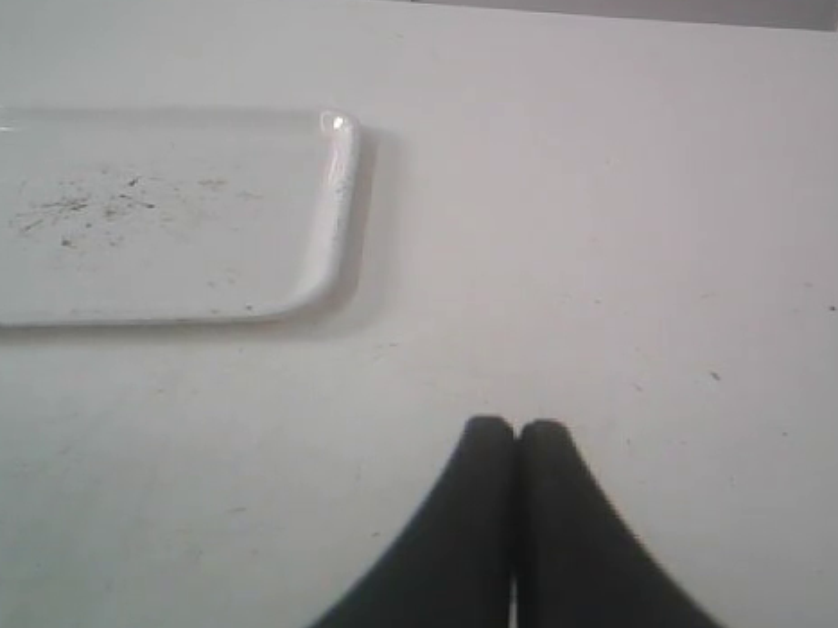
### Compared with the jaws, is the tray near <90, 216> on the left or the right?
For the tray near <90, 216>, it's left.

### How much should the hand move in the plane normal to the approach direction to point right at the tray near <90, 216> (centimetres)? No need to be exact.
You'd move 21 cm left and 7 cm down.

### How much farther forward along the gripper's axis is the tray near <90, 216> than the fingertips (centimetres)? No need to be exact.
The tray near <90, 216>: 32 cm.

